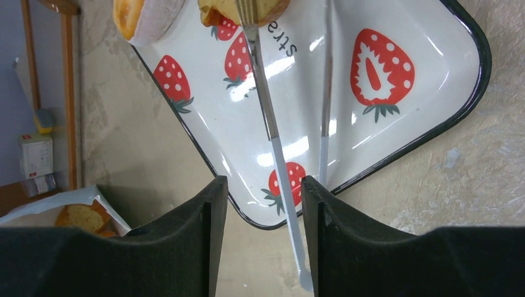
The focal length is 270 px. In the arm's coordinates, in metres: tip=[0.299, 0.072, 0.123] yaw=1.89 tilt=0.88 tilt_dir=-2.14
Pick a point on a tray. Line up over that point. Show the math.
Tray: at (412, 59)
Where the gripper would land: (341, 144)
Error right in the picture: about 0.049 m
Error up in the picture: about 0.068 m
Picture right, in the arm's axes = (cos(yaw), sin(yaw)) = (cos(1.89), sin(1.89)) = (-0.314, 0.949)
Picture up, in the arm's axes = (-sin(yaw), cos(yaw)) = (-0.949, -0.314)
Move = error right * picture right + error up * picture up = 0.049 * (-0.314, 0.949) + 0.068 * (-0.949, -0.314) = (-0.080, 0.025) m
Goal = tip + move = (0.299, 0.072) + (-0.080, 0.025) = (0.219, 0.097) m
Distance to move = sqrt((-0.080)^2 + 0.025^2) = 0.084 m
Lined up already (within 0.02 m)? 0.084 >= 0.02, so no
